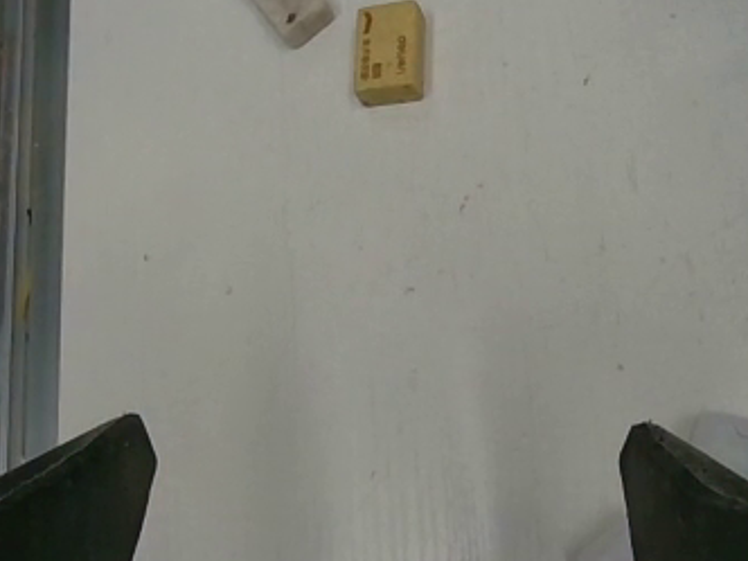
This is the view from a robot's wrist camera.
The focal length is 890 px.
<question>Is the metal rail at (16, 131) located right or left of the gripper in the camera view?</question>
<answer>Left.</answer>
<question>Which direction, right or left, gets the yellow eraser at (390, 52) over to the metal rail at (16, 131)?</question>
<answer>Left.</answer>
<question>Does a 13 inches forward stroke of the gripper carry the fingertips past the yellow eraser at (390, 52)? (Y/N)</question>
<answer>Y.</answer>
